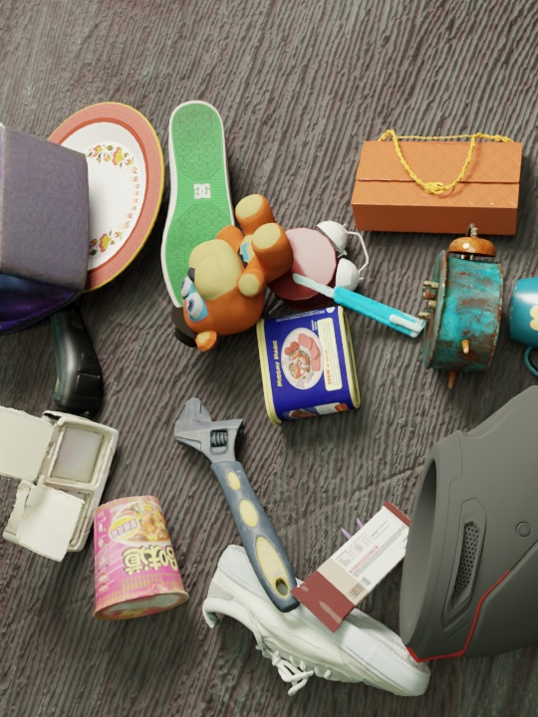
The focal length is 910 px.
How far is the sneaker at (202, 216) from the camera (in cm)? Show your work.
Opposite edges: (193, 100), (181, 306)
Real span across the view ~ 23.5 cm
Apparent span = sqrt((193 - 181)**2 + (306 - 100)**2) = 206 px
Distance = focal length * real span / apparent span = 910 * 23.5 / 206 = 103.8 cm
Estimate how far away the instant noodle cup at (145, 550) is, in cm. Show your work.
Opposite edges: (142, 495), (142, 616)
Real span across the view ~ 12.6 cm
Apparent span = 616 - 495 = 121 px
Distance = focal length * real span / apparent span = 910 * 12.6 / 121 = 94.8 cm
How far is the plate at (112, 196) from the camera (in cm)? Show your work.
Opposite edges: (82, 108), (122, 272)
Real span across the view ~ 19.7 cm
Apparent span = sqrt((122 - 82)**2 + (272 - 108)**2) = 169 px
Distance = focal length * real span / apparent span = 910 * 19.7 / 169 = 106.1 cm
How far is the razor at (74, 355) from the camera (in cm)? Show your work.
Opposite edges: (74, 306), (78, 415)
Real span across the view ~ 12.5 cm
Apparent span = sqrt((78 - 74)**2 + (415 - 306)**2) = 109 px
Distance = focal length * real span / apparent span = 910 * 12.5 / 109 = 104.4 cm
